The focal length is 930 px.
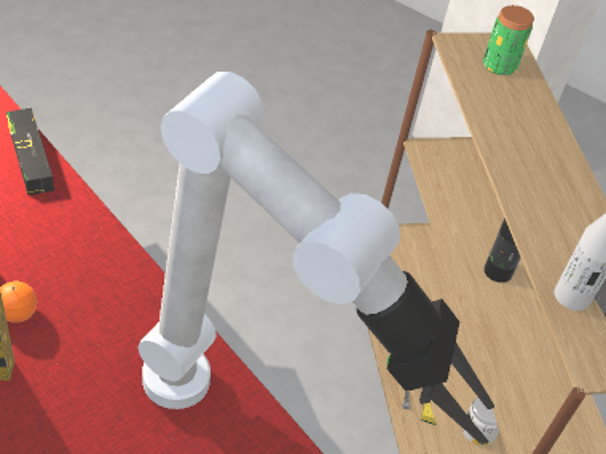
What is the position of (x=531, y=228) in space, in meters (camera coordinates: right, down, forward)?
(0.388, 0.004, 1.603)

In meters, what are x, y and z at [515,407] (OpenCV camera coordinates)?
(0.387, 0.328, 1.697)

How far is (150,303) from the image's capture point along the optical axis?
1564 mm

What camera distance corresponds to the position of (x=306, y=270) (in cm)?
96.9

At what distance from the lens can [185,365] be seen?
1.347 meters

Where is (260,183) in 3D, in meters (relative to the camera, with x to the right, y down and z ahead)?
(-0.045, -0.045, 0.991)

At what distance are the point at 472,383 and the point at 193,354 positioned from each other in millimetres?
442

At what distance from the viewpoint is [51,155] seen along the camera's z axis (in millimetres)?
1779

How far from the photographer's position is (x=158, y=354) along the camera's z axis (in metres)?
1.347

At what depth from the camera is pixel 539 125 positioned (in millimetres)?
1797

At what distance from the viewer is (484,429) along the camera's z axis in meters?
1.917

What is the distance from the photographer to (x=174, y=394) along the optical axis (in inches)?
55.37

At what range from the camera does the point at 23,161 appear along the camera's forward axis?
1705 mm
